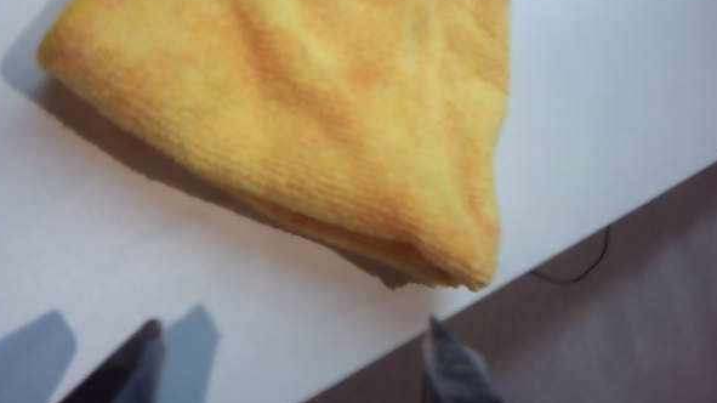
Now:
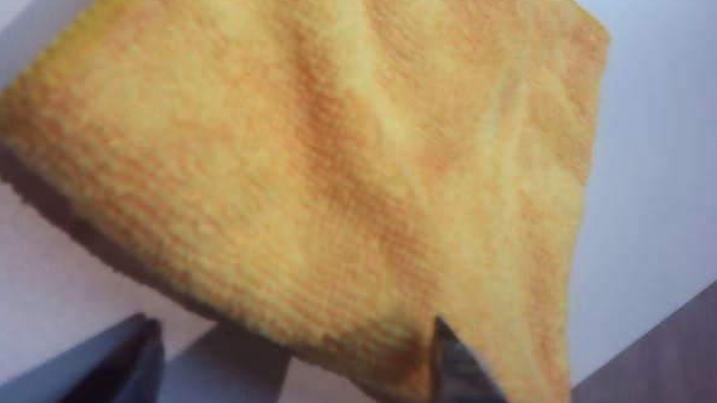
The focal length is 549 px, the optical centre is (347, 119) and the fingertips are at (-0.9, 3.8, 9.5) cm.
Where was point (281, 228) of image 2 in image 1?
[243, 117]
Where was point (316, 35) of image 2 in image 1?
out of view
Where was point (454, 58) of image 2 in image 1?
[362, 2]
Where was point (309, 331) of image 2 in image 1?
[276, 182]
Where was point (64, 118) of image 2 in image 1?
[83, 45]
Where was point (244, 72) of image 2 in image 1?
[199, 21]
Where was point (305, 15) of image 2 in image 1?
out of view
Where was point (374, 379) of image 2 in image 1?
[328, 211]
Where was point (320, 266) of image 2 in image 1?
[276, 141]
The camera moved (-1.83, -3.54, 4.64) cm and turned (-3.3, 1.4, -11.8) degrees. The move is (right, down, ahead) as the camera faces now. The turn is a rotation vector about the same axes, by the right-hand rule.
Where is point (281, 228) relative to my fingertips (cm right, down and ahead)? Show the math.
Same point in image 1: (243, 117)
Lens distortion: small
Without the rotation = (243, 117) rotated by (3.3, -1.4, 11.8) degrees = (235, 63)
Shift in y = 63 − 228 = -165 px
Pixels from centre = 63 − 119 = -56 px
Depth = (focal length × move down − pixels from centre × move ahead) / shift = (549 × (-3.54) − (-56) × 4.64) / (-165) = (-1943.46 − (-259.84)) / (-165) = -1683.62 / (-165) = 10.2 cm
Right of the camera = (x − centre x) × depth / focal length = (281 − 347) × 10.2 / 549 = -1.2 cm
Down from the camera = (y − centre y) × depth / focal length = (228 − 119) × 10.2 / 549 = 2.0 cm
Offset = (right, down, depth) − fingertips = (-1.2, 2.0, 10.2) − (-0.9, 3.8, 9.5) = (-0.3, -1.8, 0.7) cm
Between the fingers? maybe
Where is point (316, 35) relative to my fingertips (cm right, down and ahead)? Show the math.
Same point in image 1: out of view, so can't triangulate
Depth ≈ 11.5 cm
Right of the camera = (x − centre x) × depth / focal length = (316 − 347) × 11.5 / 549 = -0.6 cm
Down from the camera = (y − centre y) × depth / focal length = (35 − 119) × 11.5 / 549 = -1.8 cm
Offset = (right, down, depth) − fingertips = (-0.6, -1.8, 11.5) − (-0.9, 3.8, 9.5) = (0.3, -5.6, 2.0) cm
Between the fingers? no
